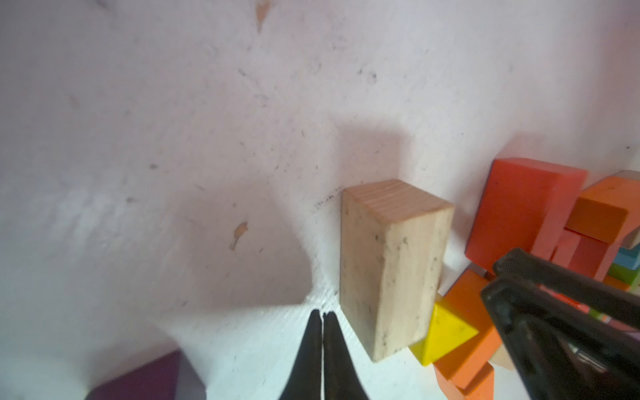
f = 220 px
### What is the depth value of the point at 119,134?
5.7 centimeters

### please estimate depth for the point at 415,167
9.9 centimeters

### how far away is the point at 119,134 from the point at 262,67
4.1 centimeters

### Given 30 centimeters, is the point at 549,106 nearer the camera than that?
yep

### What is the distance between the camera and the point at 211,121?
6.4 centimeters

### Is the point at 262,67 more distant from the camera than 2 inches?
yep

